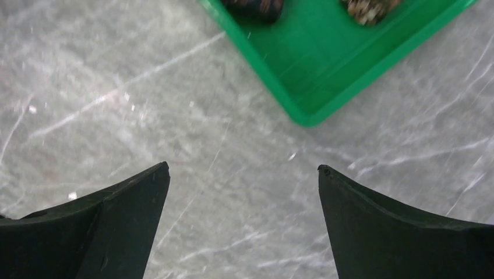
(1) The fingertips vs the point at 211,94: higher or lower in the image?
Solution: lower
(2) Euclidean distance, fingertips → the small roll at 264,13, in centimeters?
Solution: 15
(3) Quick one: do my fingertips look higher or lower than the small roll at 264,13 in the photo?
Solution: lower
